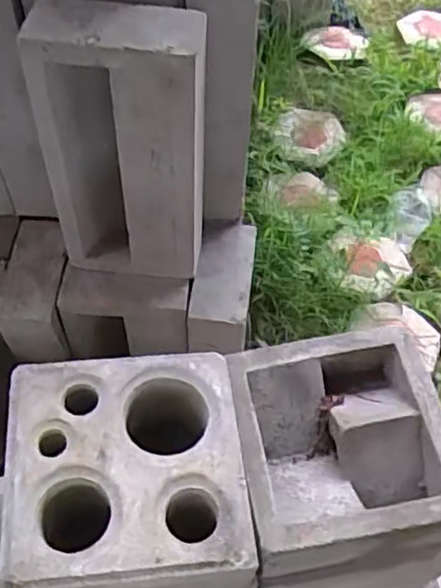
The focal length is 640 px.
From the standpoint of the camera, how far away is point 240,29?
0.81 m

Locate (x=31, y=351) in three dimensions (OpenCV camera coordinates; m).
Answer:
(-0.307, 0.094, 1.029)

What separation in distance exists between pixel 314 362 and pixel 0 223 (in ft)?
2.05

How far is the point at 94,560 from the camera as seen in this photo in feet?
1.61

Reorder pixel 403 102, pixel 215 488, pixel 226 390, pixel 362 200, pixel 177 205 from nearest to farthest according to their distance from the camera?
pixel 215 488 < pixel 226 390 < pixel 177 205 < pixel 362 200 < pixel 403 102

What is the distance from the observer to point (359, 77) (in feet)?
5.58

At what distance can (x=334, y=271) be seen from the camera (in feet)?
4.42

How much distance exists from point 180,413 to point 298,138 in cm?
110.7

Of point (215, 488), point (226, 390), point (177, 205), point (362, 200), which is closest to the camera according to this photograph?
point (215, 488)

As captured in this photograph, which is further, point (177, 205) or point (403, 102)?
point (403, 102)

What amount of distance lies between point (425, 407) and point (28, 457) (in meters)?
0.37

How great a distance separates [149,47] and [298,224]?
74.0 cm

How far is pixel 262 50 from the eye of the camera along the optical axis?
1.59 metres

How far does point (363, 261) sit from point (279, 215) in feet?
0.67

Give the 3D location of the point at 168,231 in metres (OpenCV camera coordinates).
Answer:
(-0.075, -0.089, 0.917)

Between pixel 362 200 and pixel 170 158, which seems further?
pixel 362 200

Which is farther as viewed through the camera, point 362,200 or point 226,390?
point 362,200

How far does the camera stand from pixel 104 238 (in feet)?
3.08

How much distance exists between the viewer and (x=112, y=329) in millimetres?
1019

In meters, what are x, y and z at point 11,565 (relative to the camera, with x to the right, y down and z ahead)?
(-0.160, 0.208, 0.484)

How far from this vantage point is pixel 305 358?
0.65 m

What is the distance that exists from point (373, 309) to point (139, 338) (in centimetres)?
55.6

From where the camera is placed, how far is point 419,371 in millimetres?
631
